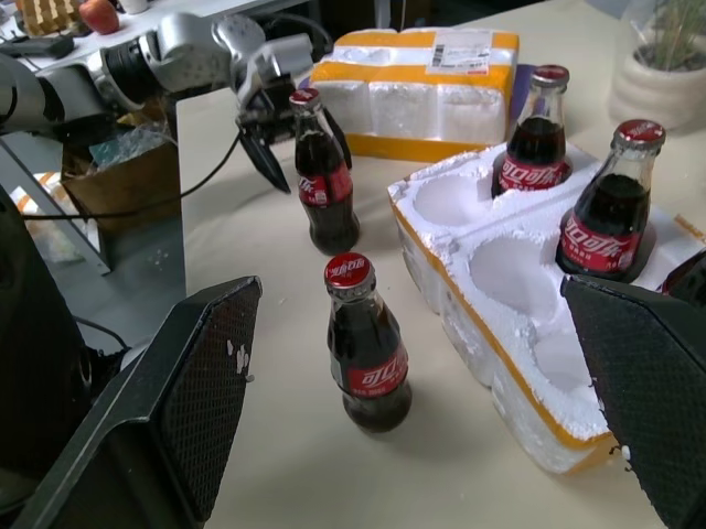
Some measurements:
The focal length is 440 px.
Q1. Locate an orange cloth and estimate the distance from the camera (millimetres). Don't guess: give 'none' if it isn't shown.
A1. none

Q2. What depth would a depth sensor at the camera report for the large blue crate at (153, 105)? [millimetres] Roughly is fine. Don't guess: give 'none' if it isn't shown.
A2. none

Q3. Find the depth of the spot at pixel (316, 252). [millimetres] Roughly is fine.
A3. 477

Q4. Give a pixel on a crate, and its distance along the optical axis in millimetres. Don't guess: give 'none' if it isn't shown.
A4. (517, 332), 280 mm

